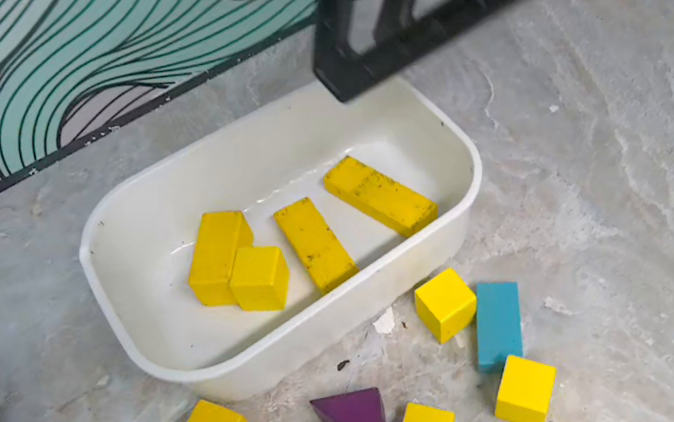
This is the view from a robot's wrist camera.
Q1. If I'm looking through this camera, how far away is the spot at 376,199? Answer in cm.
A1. 41.9cm

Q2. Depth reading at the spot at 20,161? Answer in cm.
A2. 56.1cm

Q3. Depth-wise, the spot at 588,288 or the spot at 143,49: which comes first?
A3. The spot at 588,288

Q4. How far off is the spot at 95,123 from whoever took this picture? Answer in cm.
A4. 58.1cm

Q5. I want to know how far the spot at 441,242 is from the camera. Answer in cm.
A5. 35.1cm

